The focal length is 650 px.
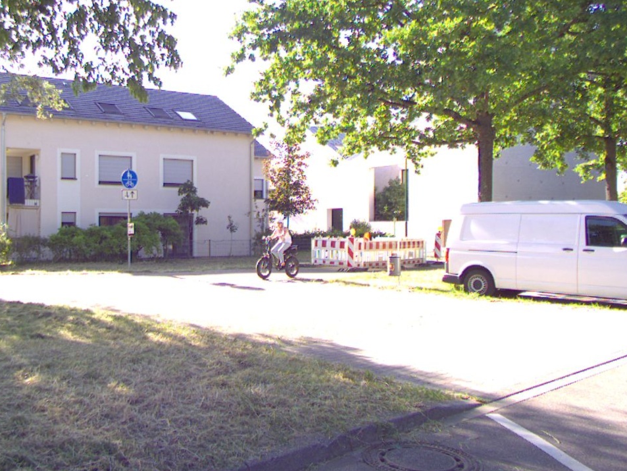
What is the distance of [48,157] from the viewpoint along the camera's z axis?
98.6 feet

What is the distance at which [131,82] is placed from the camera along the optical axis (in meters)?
7.84

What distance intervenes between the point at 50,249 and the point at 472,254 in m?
21.8

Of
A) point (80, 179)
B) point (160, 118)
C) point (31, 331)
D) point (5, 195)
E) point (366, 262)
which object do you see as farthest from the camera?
point (160, 118)

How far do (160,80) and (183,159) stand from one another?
28.3 meters

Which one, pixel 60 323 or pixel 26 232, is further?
pixel 26 232

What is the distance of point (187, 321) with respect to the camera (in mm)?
9933

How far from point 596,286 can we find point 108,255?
2127cm

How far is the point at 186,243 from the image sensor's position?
116 feet

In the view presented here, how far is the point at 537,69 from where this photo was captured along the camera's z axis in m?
24.9

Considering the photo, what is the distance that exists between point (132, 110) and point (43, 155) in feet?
18.7

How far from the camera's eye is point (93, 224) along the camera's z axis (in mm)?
29204

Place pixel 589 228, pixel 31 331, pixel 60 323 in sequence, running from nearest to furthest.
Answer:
pixel 31 331, pixel 60 323, pixel 589 228

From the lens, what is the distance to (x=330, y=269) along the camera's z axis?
22.6 metres

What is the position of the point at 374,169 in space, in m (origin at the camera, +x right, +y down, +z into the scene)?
(4.74, -5.24, 55.82)

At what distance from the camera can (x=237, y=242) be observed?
122ft

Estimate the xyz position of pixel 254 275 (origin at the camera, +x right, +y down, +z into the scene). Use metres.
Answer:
(-1.70, 1.10, 18.59)

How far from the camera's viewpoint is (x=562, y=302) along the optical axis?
44.6ft

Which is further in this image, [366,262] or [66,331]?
[366,262]

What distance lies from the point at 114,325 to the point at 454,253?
9.33m

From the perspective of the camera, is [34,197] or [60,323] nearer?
[60,323]

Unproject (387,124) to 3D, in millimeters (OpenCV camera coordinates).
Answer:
(2718, -4125, 26082)

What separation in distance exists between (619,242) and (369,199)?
42.2 meters
